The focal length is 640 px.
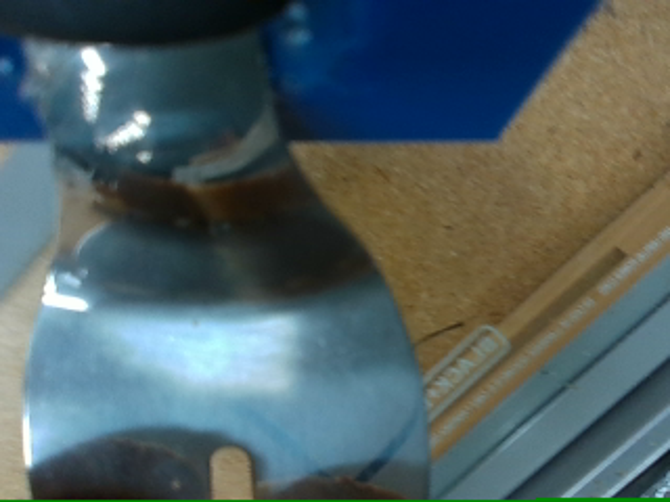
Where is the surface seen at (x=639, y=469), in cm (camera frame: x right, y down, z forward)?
(8.4, 6.3, 18.4)

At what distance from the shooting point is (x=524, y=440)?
199 mm

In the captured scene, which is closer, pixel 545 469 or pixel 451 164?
pixel 545 469

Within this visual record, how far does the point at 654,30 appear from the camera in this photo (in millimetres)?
227

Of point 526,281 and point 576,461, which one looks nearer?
point 576,461

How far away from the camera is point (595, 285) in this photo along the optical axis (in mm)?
192

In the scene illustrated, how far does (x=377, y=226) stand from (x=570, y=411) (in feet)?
0.308

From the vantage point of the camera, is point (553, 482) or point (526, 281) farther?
point (526, 281)

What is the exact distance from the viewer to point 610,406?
193 millimetres

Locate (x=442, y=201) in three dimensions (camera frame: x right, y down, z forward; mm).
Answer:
(37, -18, 243)

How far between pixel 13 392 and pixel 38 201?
80 mm

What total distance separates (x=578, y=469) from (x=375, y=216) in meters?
0.110

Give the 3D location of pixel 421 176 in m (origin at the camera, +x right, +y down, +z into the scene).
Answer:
(0.029, -0.027, 0.239)

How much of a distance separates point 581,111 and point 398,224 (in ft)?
0.255

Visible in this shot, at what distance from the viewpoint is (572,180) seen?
24.3 centimetres

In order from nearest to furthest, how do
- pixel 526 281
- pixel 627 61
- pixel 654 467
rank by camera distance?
pixel 654 467, pixel 627 61, pixel 526 281

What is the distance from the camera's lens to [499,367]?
0.196m

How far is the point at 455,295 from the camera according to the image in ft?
0.839

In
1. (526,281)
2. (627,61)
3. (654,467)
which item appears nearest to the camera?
(654,467)

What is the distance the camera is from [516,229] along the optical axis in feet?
0.814

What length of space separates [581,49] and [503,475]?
0.148 m

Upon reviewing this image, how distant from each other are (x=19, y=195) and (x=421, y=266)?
150mm

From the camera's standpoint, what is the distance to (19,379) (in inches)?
10.00
